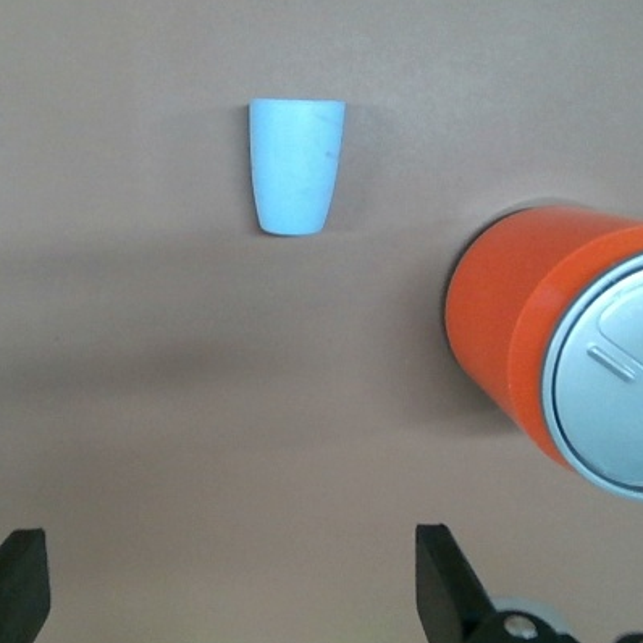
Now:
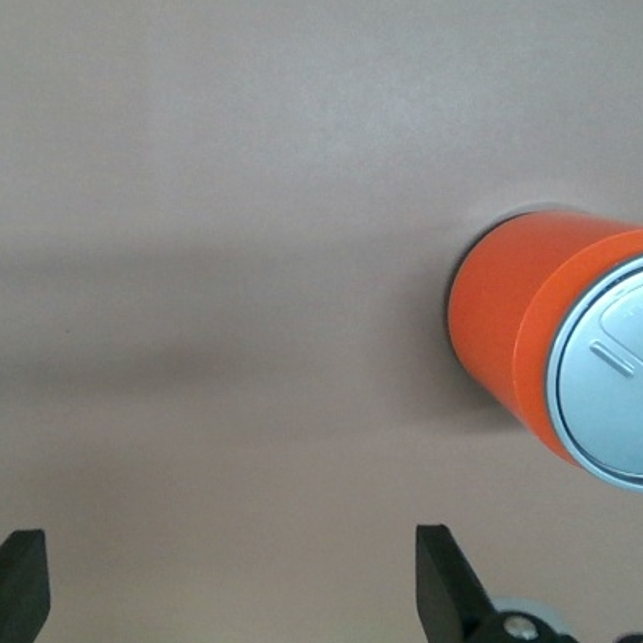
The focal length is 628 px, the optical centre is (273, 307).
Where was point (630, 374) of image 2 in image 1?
[631, 378]
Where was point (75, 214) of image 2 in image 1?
[61, 219]
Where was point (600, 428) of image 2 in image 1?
[599, 436]
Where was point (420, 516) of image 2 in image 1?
[421, 516]
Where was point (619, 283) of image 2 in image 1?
[617, 283]
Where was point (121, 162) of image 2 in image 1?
[107, 165]
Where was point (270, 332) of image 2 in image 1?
[263, 335]
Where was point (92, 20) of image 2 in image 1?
[73, 20]
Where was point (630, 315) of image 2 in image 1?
[630, 317]
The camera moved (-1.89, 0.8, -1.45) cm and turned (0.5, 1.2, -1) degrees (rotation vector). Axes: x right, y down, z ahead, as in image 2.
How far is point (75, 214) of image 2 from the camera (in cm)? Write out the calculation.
In image 1: (61, 219)
Lens distortion: small
Without the rotation = (61, 219) rotated by (-0.5, -1.2, 1) degrees = (48, 220)
Disparity in x = 48 − 75 = -27 px
Pixels from centre = 48 − 273 = -225 px
Depth = (focal length × move right − pixels from centre × move ahead) ÷ disparity = (628 × (-1.89) − (-225) × (-1.45)) ÷ (-27) = (-1186.92 − 326.25) ÷ (-27) = -1513.17 ÷ (-27) = 56.0 cm
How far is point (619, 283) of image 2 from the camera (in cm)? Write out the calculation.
In image 1: (617, 283)
Lens distortion: small
Without the rotation = (617, 283) rotated by (-0.5, -1.2, 1) degrees = (600, 295)
Disparity in x = 600 − 619 = -19 px
Pixels from centre = 600 − 273 = 327 px
Depth = (focal length × move right − pixels from centre × move ahead) ÷ disparity = (628 × (-1.89) − 327 × (-1.45)) ÷ (-19) = (-1186.92 − (-474.15)) ÷ (-19) = -712.77 ÷ (-19) = 37.5 cm
